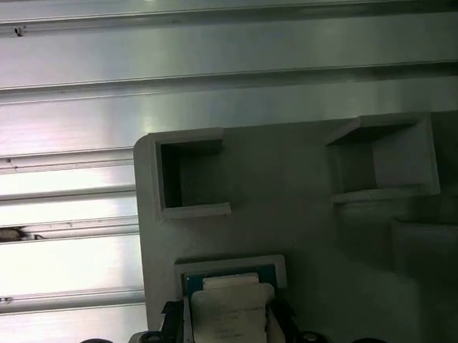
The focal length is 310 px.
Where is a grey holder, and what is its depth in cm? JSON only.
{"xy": [383, 158], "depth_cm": 16.6}
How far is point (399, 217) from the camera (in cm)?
17.5
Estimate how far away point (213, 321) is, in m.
0.16
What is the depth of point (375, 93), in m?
0.18
